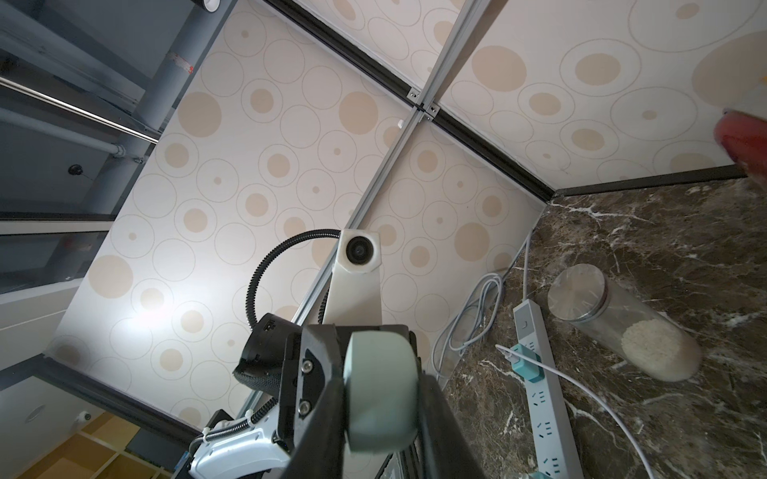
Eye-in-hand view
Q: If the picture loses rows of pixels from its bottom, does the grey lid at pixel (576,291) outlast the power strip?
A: yes
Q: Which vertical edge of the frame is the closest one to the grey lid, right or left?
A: right
